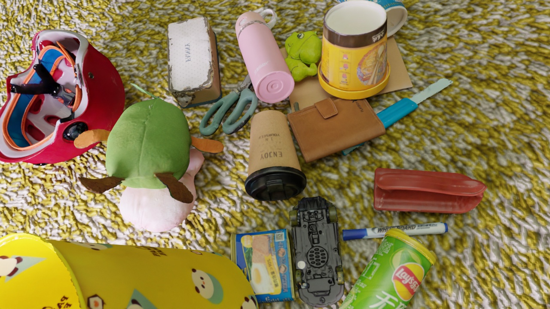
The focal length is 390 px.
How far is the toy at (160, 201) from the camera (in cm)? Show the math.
Edges: (119, 209), (204, 159)
Actual size parallel to the image plane ≈ 16.0 cm
Size in the image = √((204 − 119)² + (209 − 159)²) = 99 px
Depth = focal length × actual size ÷ size in the image = 390 × 16.0 ÷ 99 = 63.0 cm
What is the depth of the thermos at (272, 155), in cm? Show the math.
Edges: (275, 110), (275, 201)
Actual size parallel to the image plane ≈ 14.1 cm
Size in the image = 201 − 110 = 91 px
Depth = focal length × actual size ÷ size in the image = 390 × 14.1 ÷ 91 = 60.4 cm
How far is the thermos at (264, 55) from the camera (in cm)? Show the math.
Edges: (251, 11), (274, 103)
Actual size parallel to the image plane ≈ 16.6 cm
Size in the image = √((274 − 251)² + (103 − 11)²) = 95 px
Depth = focal length × actual size ÷ size in the image = 390 × 16.6 ÷ 95 = 68.1 cm
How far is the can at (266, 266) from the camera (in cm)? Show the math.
Edges: (262, 231), (262, 302)
Actual size parallel to the image plane ≈ 10.1 cm
Size in the image = 302 − 231 = 71 px
Depth = focal length × actual size ÷ size in the image = 390 × 10.1 ÷ 71 = 55.5 cm
